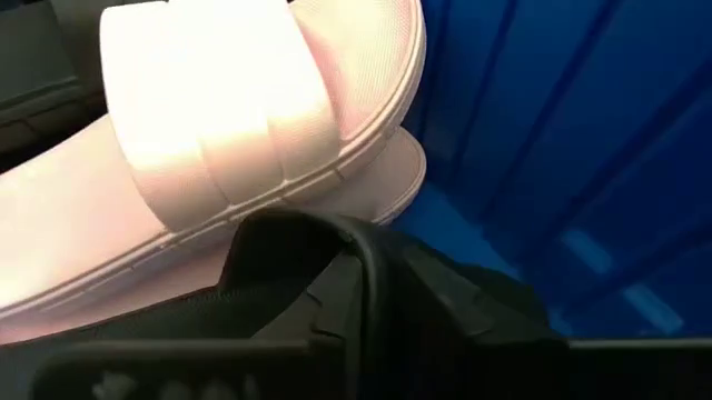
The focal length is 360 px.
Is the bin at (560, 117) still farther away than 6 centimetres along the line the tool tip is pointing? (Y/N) N
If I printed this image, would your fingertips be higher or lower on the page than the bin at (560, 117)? lower
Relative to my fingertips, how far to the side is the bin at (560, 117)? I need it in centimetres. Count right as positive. +6.8
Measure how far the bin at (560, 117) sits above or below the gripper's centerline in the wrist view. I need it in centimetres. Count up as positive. +3.6
